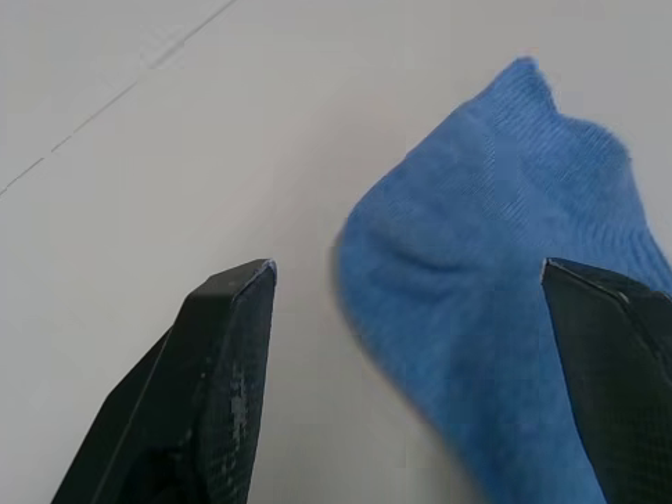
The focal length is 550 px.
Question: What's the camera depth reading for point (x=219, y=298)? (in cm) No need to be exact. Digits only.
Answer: 8

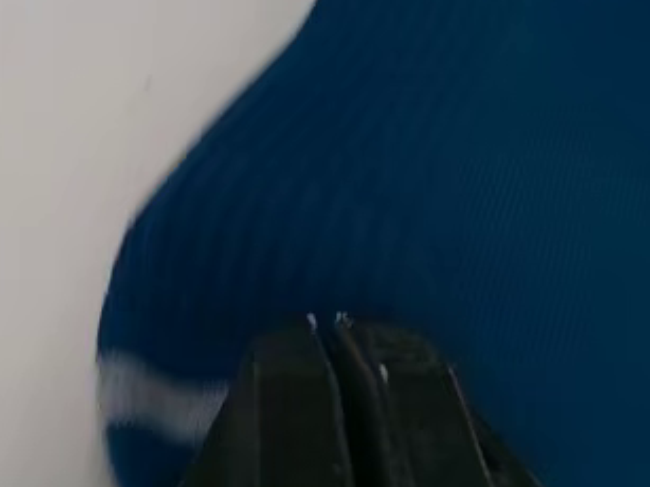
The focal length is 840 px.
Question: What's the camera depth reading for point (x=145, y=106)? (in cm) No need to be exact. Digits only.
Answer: 16

